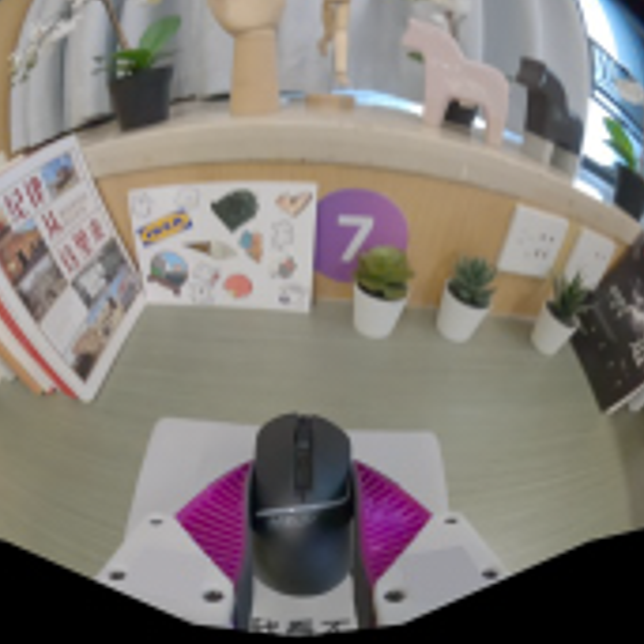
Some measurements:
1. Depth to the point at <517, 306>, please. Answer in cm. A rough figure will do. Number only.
40
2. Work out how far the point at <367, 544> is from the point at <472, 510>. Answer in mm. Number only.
206
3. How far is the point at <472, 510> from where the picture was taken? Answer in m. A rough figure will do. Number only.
0.23
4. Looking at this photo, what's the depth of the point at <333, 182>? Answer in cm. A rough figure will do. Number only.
30
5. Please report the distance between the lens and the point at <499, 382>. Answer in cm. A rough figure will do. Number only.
33
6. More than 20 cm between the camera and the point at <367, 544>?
no
